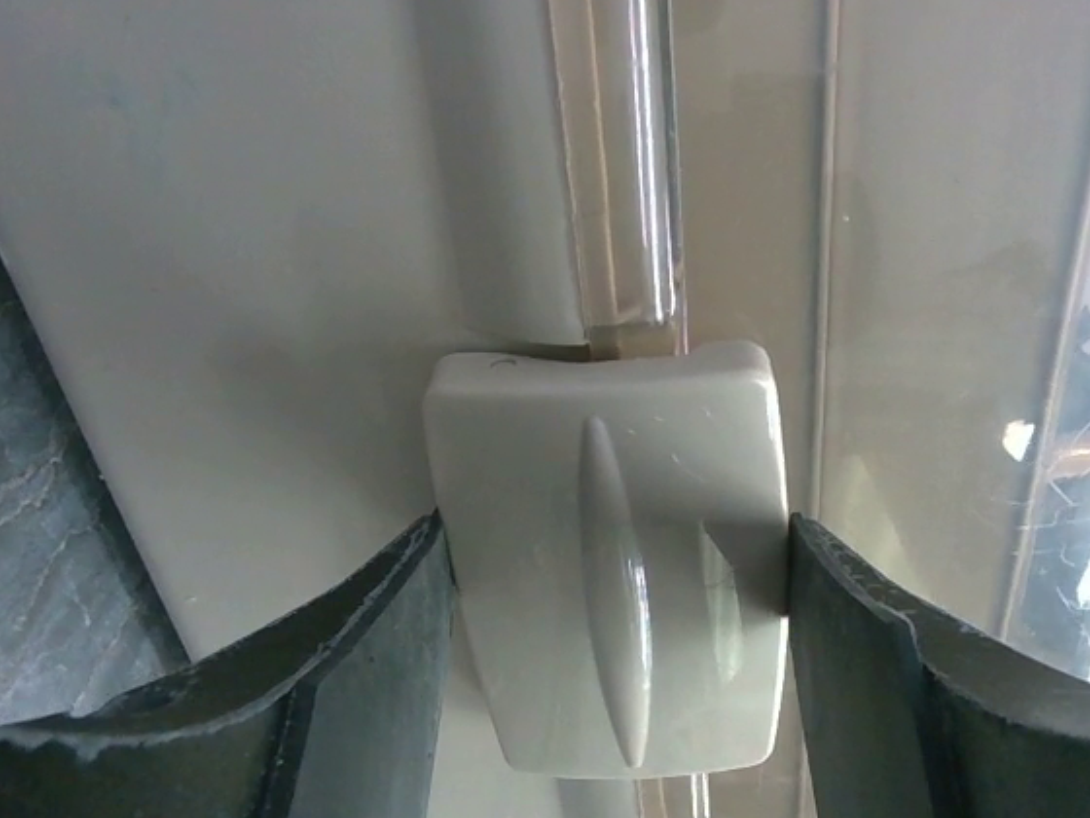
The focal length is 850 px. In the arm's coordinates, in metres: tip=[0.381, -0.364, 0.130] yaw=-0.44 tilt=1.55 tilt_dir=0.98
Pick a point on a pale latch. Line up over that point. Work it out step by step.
Pale latch: pixel (635, 587)
Where the gripper would land: (36, 569)
Error right in the image ≈ -0.002 m
Error up in the image ≈ -0.010 m
Image right, in the arm's axes = (cos(yaw), sin(yaw)) = (cos(-0.44), sin(-0.44)) = (0.905, -0.426)
Image up, in the arm's axes = (-sin(yaw), cos(yaw)) = (0.426, 0.905)
Move = error right * image right + error up * image up = -0.002 * (0.905, -0.426) + (-0.010) * (0.426, 0.905) = (-0.006, -0.008) m
New position = tip + move = (0.381, -0.364) + (-0.006, -0.008) = (0.375, -0.372) m
Length of the move = sqrt((-0.006)^2 + (-0.008)^2) = 0.010 m
Already lined up (within 0.02 m)? 0.010 < 0.02, so yes
